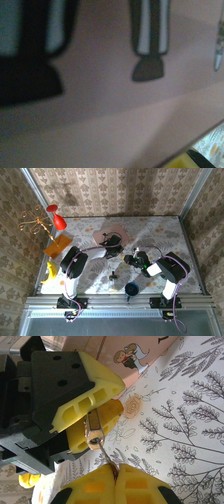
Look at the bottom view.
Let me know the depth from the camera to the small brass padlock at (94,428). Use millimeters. 91 millimeters
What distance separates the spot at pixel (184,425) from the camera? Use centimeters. 10 centimeters
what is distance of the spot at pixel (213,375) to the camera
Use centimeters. 9 centimeters
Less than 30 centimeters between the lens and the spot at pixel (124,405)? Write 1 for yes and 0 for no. 1
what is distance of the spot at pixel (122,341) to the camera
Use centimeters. 12 centimeters
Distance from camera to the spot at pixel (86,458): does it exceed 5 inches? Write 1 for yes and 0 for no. 1
